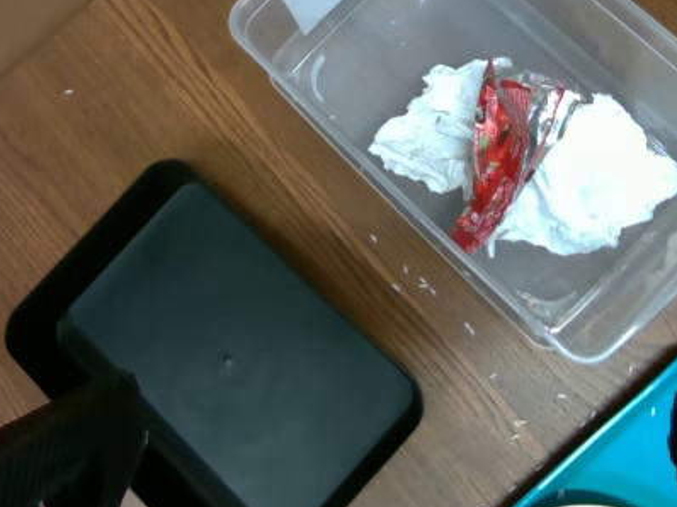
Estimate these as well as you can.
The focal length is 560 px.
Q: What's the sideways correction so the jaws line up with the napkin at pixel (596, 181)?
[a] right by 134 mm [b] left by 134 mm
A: [a] right by 134 mm
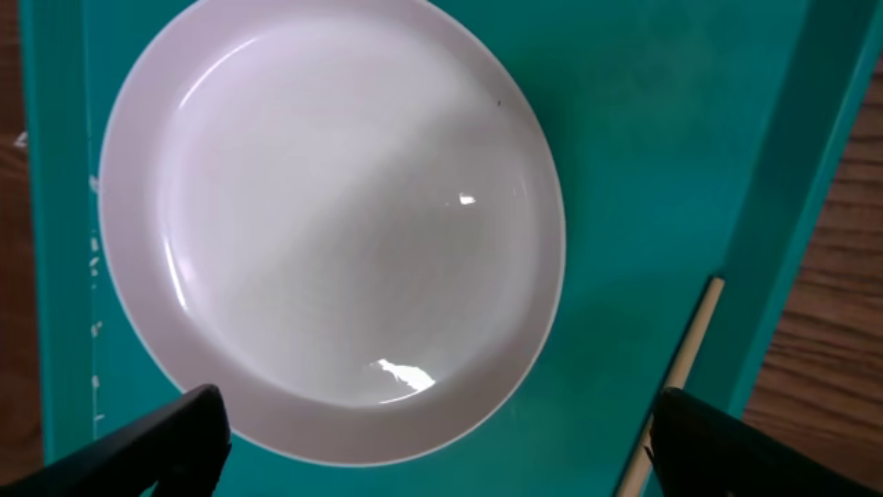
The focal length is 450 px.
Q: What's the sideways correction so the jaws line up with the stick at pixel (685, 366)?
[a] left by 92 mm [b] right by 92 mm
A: [b] right by 92 mm
